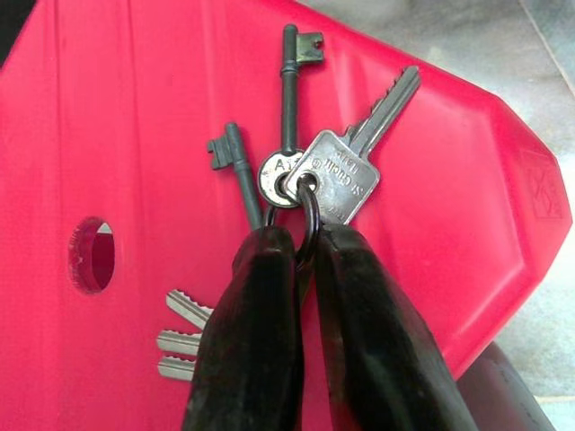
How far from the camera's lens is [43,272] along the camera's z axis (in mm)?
164

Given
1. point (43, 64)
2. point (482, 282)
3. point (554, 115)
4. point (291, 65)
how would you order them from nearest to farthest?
1. point (482, 282)
2. point (291, 65)
3. point (43, 64)
4. point (554, 115)

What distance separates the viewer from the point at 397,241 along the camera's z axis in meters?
0.10

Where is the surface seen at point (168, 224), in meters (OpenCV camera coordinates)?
(-0.044, 0.004, 0.134)

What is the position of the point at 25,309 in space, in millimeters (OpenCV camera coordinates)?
(-118, 44, 162)

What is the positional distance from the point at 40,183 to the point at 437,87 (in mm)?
177

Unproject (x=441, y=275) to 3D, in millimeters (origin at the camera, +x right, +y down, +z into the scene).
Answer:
(41, 17, 96)

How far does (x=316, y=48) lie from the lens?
11.7cm

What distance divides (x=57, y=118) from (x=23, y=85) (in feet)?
0.10

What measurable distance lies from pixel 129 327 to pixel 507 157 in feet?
0.45

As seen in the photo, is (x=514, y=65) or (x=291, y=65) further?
(x=514, y=65)

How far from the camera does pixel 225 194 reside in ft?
0.41

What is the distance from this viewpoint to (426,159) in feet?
0.34

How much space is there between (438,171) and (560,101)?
48.6 cm

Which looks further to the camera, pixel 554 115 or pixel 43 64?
pixel 554 115

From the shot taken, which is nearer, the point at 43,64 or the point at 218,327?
the point at 218,327

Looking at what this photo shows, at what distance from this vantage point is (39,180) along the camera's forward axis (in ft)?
0.57

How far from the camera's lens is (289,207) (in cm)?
10.9

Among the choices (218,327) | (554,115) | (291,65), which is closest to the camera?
(218,327)

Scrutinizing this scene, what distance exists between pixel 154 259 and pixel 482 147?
0.12 m

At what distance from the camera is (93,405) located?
5.41 inches

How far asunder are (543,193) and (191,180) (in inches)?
4.35

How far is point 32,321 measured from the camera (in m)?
0.16
